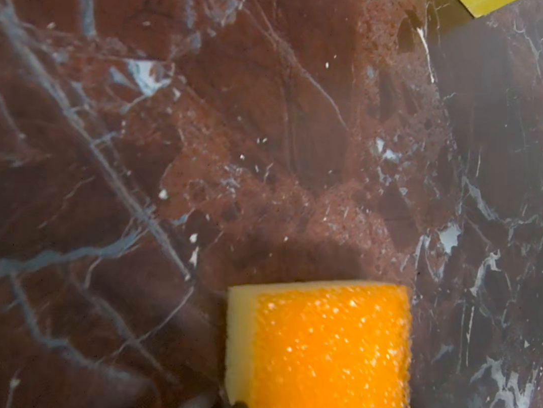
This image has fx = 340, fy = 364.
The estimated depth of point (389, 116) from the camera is 17 centimetres.
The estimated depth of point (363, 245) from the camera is 15 centimetres.
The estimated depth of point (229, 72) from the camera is 12 centimetres.
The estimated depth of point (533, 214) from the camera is 27 centimetres.
